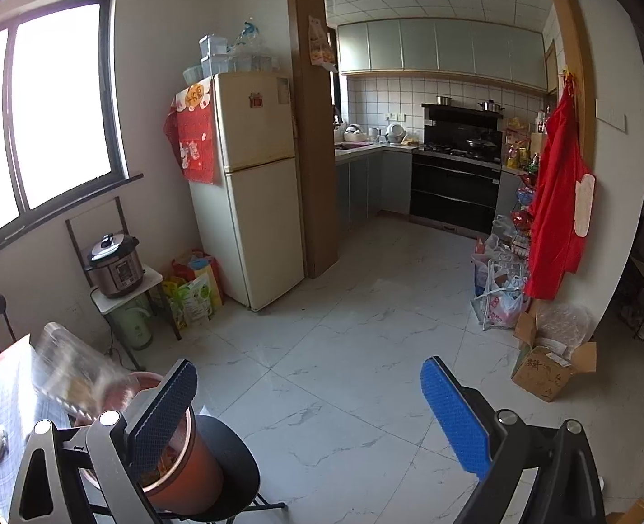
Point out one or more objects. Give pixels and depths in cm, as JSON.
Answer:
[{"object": "black stool", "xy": [235, 468], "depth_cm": 49.3}]

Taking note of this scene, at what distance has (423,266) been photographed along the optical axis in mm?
2100

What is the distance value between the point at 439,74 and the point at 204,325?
3.166 meters

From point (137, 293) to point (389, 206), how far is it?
101.83 inches

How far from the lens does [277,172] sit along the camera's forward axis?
4.857ft

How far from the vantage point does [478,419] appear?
0.069 metres

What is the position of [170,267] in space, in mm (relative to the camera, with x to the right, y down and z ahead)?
(-1016, 28, 1684)

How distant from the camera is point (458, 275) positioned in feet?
6.500

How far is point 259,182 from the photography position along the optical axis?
140.4 centimetres

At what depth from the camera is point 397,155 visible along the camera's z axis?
265.6 centimetres

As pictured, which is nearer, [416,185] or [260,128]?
[260,128]

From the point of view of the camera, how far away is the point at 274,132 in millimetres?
1372

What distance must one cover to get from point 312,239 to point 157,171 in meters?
1.113

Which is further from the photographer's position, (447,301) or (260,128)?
(447,301)

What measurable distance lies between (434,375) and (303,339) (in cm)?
143.5

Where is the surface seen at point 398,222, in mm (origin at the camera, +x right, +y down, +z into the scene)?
(823, -434, 2918)

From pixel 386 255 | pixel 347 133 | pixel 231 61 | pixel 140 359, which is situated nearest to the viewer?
pixel 231 61

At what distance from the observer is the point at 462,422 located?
0.075 m
